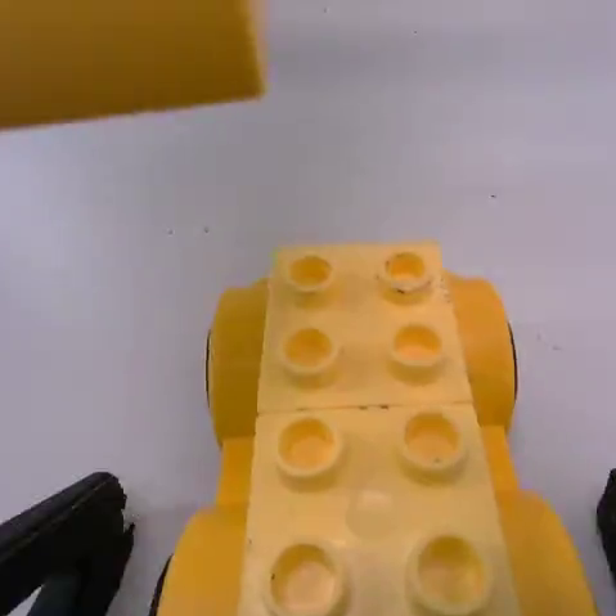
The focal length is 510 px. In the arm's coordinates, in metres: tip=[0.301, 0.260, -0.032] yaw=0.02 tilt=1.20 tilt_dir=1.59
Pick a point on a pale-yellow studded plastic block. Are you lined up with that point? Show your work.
Pale-yellow studded plastic block: at (362, 324)
Where the gripper would land if it went straight down: (365, 499)
Offset right in the image ≈ 0.000 m
Offset up in the image ≈ 0.016 m
Image right, in the arm's axes = (cos(yaw), sin(yaw)) = (cos(0.02), sin(0.02)) = (1.000, 0.020)
Image up, in the arm's axes = (-sin(yaw), cos(yaw)) = (-0.020, 1.000)
Move = offset right × image right + offset up × image up = 0.000 × (1.000, 0.020) + 0.016 × (-0.020, 1.000) = (0.000, 0.016) m
Target = tip + move = (0.301, 0.260) + (0.000, 0.016) = (0.301, 0.276) m
Distance to move = √(0.000² + 0.016²) = 0.016 m
Lined up (within 0.02 m)? 0.016 < 0.02, so yes
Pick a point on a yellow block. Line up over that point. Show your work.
Yellow block: at (30, 61)
Where the gripper would land if it went straight down: (365, 499)
Offset right in the image ≈ -0.023 m
Offset up in the image ≈ -0.004 m
Image right, in the arm's axes = (cos(yaw), sin(yaw)) = (cos(0.02), sin(0.02)) = (1.000, 0.020)
Image up, in the arm's axes = (-sin(yaw), cos(yaw)) = (-0.020, 1.000)
Move = offset right × image right + offset up × image up = -0.023 × (1.000, 0.020) + (-0.004) × (-0.020, 1.000) = (-0.023, -0.004) m
Target = tip + move = (0.301, 0.260) + (-0.023, -0.004) = (0.278, 0.256) m
Distance to move = √((-0.023)² + (-0.004)²) = 0.023 m
Already lined up (within 0.02 m)? 0.023 ≥ 0.02, so no
